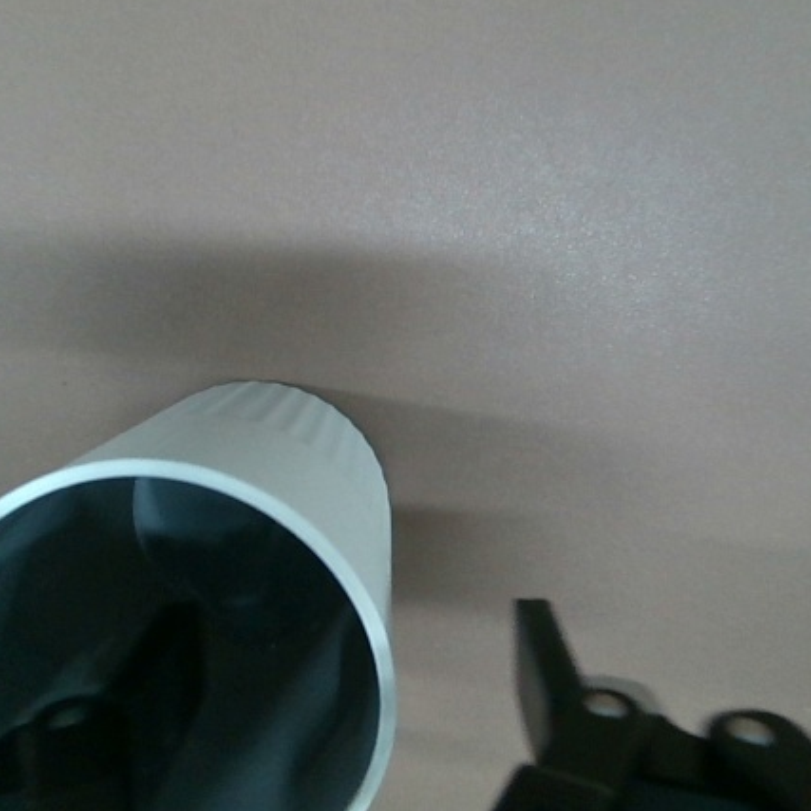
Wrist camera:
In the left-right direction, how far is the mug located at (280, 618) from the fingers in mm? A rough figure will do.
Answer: 25 millimeters left.
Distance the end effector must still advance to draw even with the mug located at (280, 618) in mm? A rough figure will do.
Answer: 44 millimeters.
